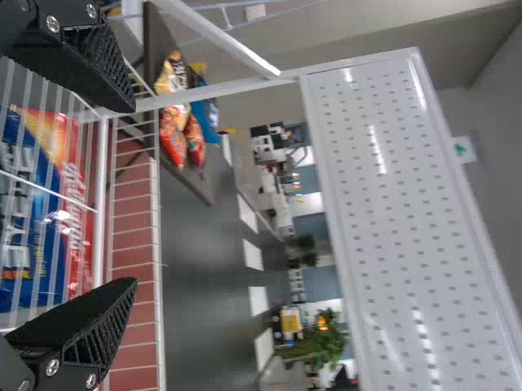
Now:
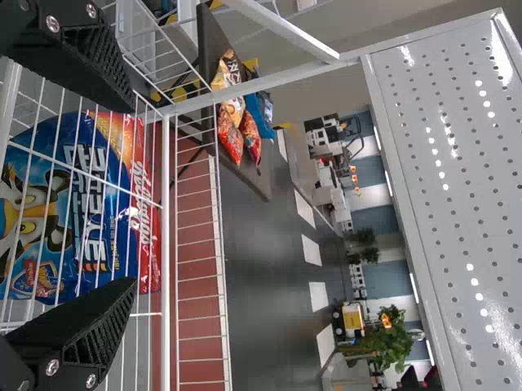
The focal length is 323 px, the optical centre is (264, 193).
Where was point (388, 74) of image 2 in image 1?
[322, 95]
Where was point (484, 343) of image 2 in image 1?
[393, 338]
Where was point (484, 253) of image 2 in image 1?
[397, 259]
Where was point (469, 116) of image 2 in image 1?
[388, 138]
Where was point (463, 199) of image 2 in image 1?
[381, 212]
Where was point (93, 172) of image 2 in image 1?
[18, 172]
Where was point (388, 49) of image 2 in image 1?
[323, 72]
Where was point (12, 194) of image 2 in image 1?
out of view
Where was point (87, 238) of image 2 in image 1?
[8, 243]
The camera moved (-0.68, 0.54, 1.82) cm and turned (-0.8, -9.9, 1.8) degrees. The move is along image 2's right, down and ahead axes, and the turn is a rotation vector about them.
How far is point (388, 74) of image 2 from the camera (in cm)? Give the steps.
Match in image 1: (322, 95)
Lens distortion: small
Corrected for the turn = (322, 95) rotated by (0.8, 9.9, -1.8) degrees = (379, 83)
Disparity in x = 379 - 388 = -9 px, too small to triangulate
Depth ~ 45.1 cm
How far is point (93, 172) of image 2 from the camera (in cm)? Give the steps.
Match in image 1: (18, 172)
Lens distortion: small
Corrected for the turn = (18, 172) rotated by (0.8, 9.9, -1.8) degrees = (96, 176)
Disparity in y = 176 - 172 = 4 px, too small to triangulate
Depth ~ 44.0 cm
